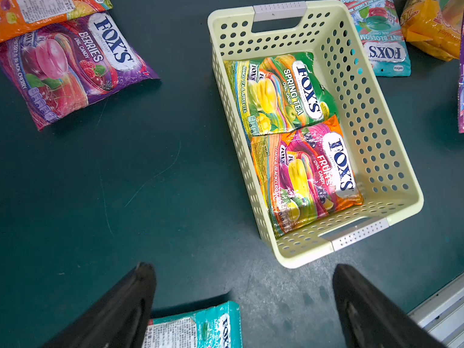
1. If the orange packet at pixel 6,11 tows the teal packet at pixel 210,328 behind it, which way is the pair heading in the image, left or right?
Left
2. In a selfie-style mirrored version of this photo, is the orange packet at pixel 6,11 on the left side?
No
